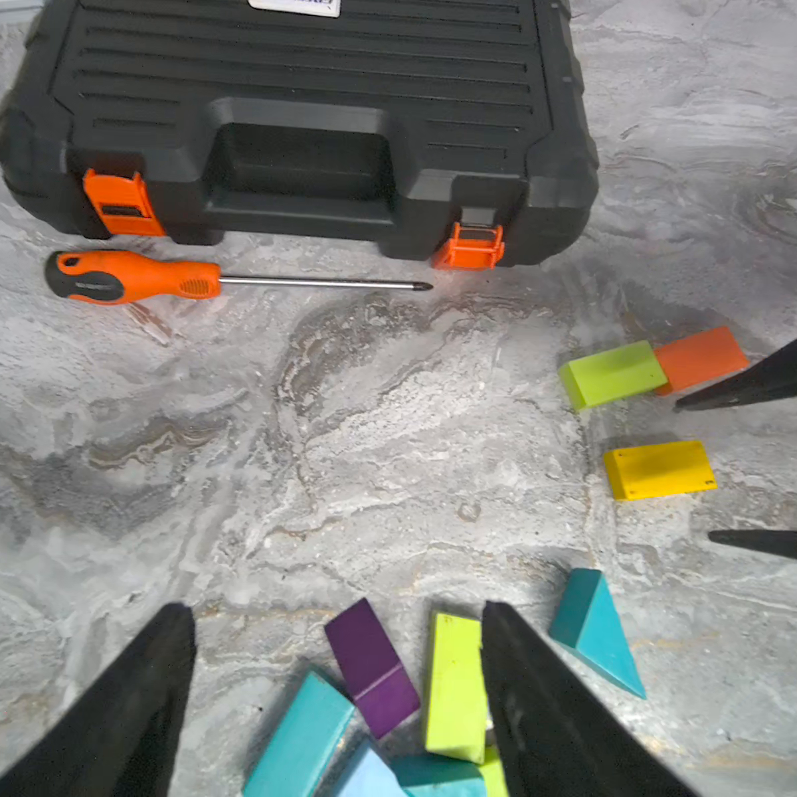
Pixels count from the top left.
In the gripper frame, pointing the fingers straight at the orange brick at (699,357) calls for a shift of 244 millimeters right and 37 millimeters down.
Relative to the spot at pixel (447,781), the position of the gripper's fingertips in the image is higher.
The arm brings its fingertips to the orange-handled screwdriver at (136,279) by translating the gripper 131 millimeters left, 9 millimeters up and 225 millimeters forward.
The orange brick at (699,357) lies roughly 325 millimeters from the fingertips.
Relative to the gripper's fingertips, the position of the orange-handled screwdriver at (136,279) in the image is higher.
